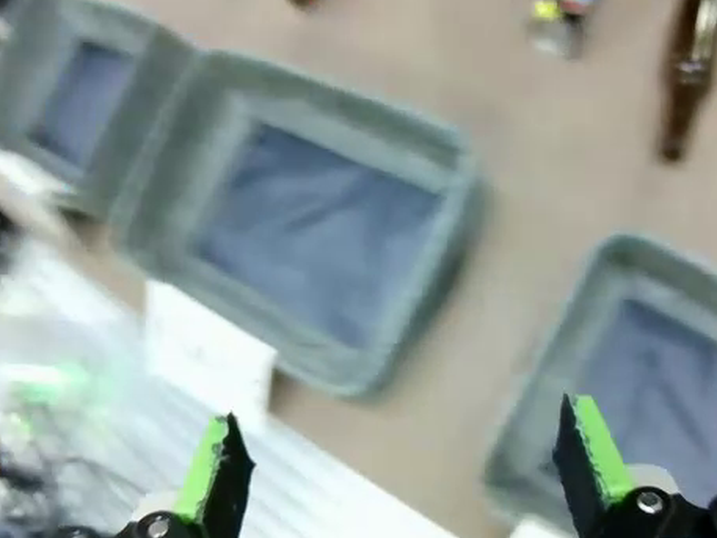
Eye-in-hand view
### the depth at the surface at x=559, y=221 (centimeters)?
48.0 cm.

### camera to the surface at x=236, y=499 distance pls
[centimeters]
12.4 cm.

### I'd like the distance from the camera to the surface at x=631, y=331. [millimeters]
434 mm.

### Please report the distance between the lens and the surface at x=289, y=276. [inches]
21.2 in.

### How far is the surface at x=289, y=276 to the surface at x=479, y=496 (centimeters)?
26.4 cm.

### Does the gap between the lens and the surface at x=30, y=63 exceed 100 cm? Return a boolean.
False

